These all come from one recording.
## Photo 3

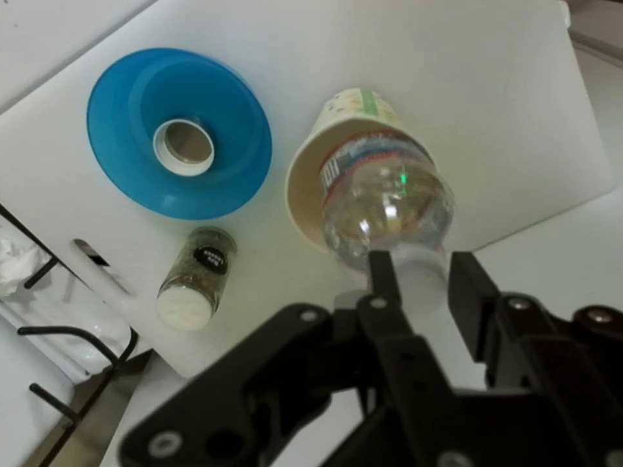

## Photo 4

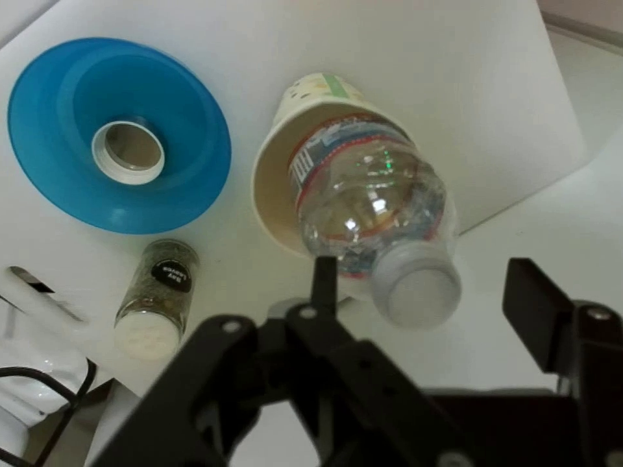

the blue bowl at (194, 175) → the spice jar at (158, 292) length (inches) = 3.2
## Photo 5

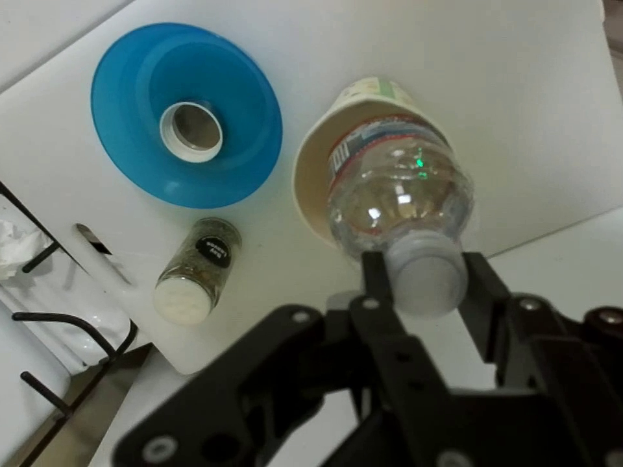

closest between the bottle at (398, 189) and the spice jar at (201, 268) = bottle
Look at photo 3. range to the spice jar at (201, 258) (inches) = 14.2
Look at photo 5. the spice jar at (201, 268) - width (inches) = 1.6
